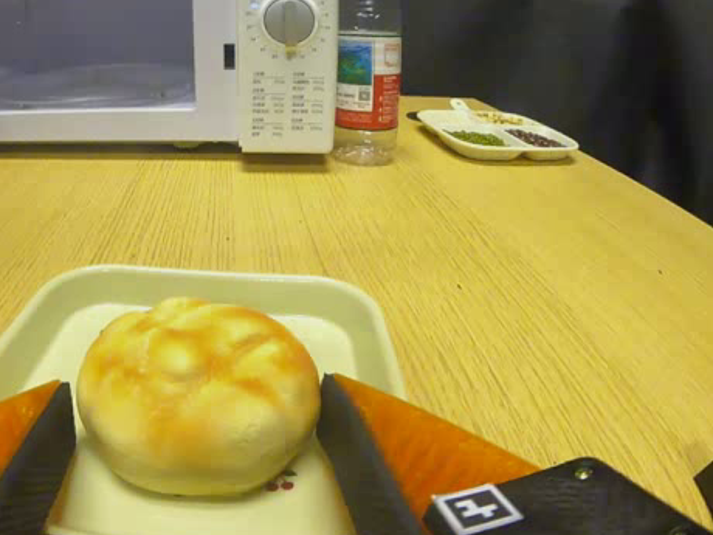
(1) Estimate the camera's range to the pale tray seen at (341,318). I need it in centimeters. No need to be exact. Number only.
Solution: 22
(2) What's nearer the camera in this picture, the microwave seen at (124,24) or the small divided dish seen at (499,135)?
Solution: microwave
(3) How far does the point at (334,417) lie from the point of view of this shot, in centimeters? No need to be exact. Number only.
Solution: 14
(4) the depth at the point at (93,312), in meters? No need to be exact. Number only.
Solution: 0.20
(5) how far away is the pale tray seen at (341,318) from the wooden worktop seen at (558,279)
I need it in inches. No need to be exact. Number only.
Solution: 5
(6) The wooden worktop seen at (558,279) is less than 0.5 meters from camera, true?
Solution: Yes.
